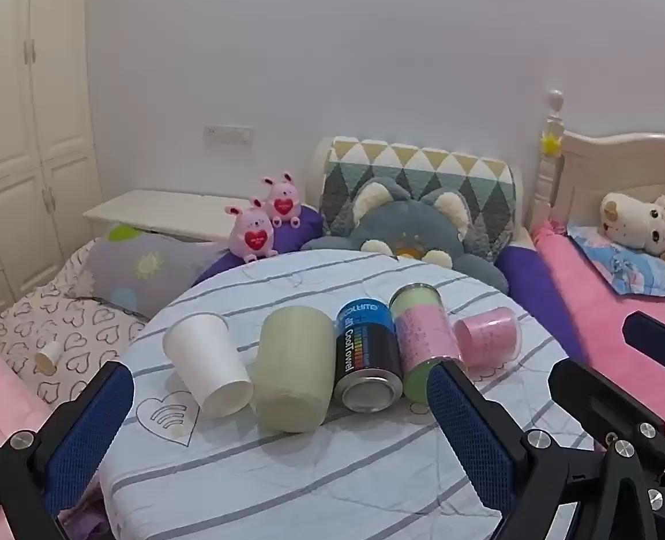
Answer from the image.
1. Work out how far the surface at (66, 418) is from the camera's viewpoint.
6.6cm
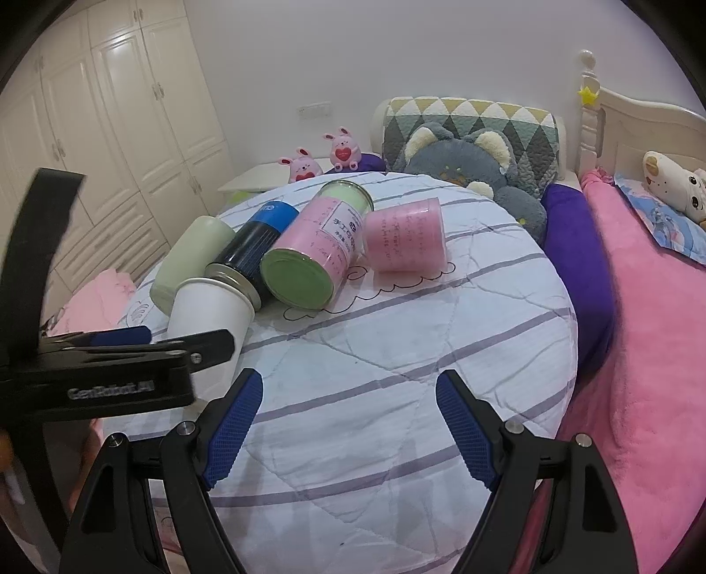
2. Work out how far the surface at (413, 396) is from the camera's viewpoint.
16.0cm
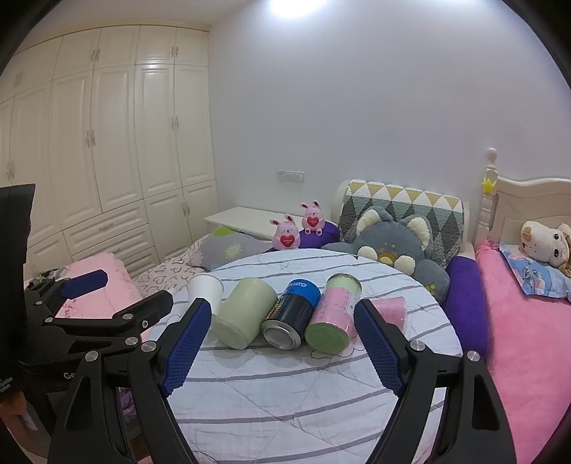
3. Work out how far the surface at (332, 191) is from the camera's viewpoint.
136.1cm
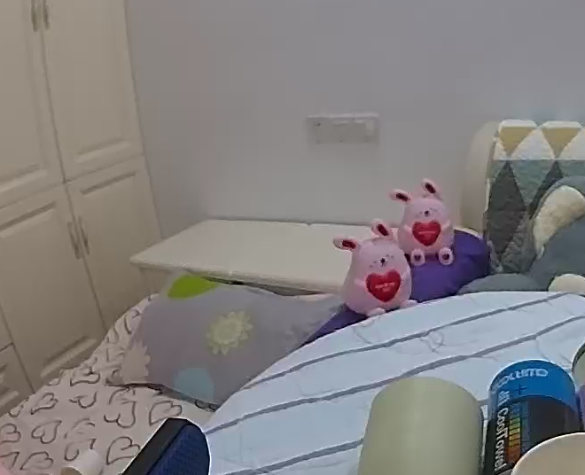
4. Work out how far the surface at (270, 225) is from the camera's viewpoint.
180.9cm
